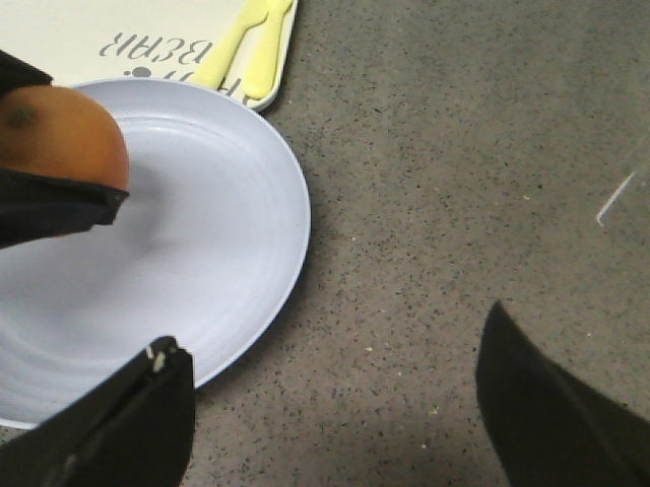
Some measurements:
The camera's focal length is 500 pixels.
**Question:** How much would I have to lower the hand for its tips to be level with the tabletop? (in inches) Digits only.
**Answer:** 5.9

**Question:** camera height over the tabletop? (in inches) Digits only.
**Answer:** 10.4

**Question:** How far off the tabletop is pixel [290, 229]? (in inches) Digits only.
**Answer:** 0.8

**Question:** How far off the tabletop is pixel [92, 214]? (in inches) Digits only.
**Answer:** 3.1

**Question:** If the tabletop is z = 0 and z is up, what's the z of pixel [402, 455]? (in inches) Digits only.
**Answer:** 0.0

